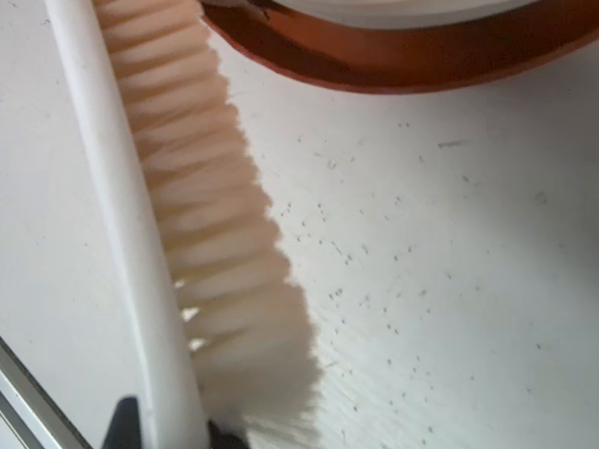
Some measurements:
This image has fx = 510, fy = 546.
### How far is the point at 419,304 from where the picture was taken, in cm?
Estimated at 21.8 cm.

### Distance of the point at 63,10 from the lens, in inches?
Approximately 3.4 in.

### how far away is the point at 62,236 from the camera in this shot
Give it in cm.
Maybe 25.8 cm.

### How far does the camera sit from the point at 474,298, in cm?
The depth is 21.4 cm.

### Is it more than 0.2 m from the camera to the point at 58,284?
Yes.

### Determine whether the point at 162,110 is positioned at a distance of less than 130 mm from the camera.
Yes.

